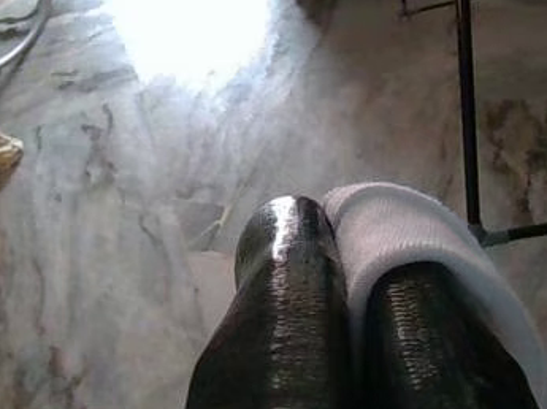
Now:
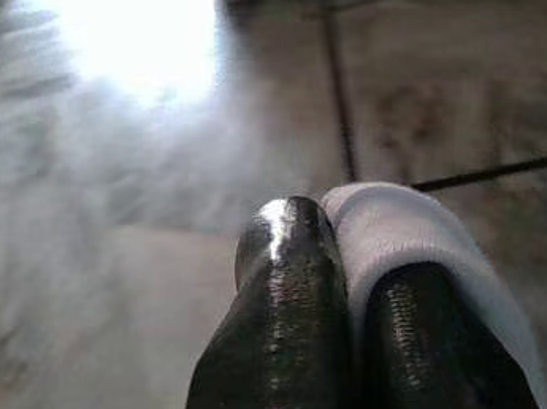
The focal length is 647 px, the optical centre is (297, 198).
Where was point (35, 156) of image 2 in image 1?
[97, 161]
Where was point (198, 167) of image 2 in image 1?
[282, 185]
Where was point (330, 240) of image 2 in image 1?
on the gripper
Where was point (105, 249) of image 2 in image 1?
[181, 279]
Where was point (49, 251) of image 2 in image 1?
[119, 278]
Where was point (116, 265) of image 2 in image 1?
[195, 300]
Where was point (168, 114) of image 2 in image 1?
[244, 120]
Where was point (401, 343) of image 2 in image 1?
on the gripper
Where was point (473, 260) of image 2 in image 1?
on the gripper
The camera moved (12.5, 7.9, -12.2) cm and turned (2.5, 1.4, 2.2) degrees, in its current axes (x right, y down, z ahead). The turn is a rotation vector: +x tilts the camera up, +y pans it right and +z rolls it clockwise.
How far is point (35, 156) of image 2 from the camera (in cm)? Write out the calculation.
In image 1: (97, 161)
Lens distortion: small
Corrected for the turn = (97, 161) rotated by (-2.5, -1.4, -2.2) degrees = (79, 197)
Disparity in x = 79 − 35 = 44 px
Pixels from centre = 79 − 297 = -218 px
Depth = (focal length × move right − pixels from centre × move ahead) / disparity = (647 × 12.5 − (-218) × (-12.2)) / 44 = (8087.5 − 2659.6) / 44 = 5427.9 / 44 = 123.4 cm
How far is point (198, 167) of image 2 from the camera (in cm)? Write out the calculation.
In image 1: (282, 185)
Lens distortion: small
Corrected for the turn = (282, 185) rotated by (-2.5, -1.4, -2.2) degrees = (266, 214)
Disparity in x = 266 − 198 = 68 px
Pixels from centre = 266 − 297 = -31 px
Depth = (focal length × move right − pixels from centre × move ahead) / disparity = (647 × 12.5 − (-31) × (-12.2)) / 68 = (8087.5 − 378.2) / 68 = 7709.3 / 68 = 113.4 cm
